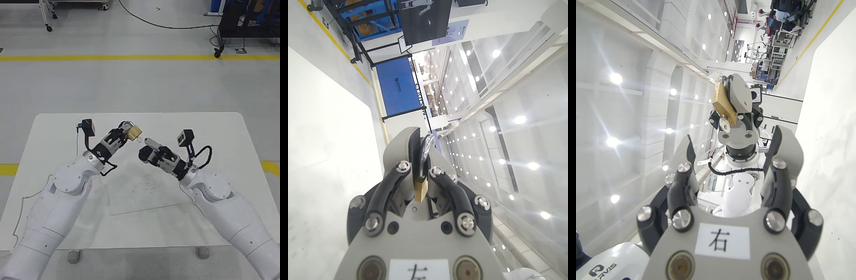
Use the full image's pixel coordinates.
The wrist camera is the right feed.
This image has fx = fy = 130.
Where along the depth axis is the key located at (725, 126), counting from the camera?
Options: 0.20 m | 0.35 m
0.20 m
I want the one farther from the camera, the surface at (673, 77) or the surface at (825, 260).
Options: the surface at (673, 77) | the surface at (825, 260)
the surface at (673, 77)
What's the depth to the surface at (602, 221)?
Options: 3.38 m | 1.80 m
3.38 m
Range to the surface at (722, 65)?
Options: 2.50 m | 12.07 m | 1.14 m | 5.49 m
5.49 m
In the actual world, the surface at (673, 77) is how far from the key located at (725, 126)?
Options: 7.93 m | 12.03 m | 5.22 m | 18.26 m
5.22 m
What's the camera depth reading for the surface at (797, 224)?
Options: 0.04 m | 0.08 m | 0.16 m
0.08 m
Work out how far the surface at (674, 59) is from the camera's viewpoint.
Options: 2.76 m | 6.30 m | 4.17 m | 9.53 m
4.17 m
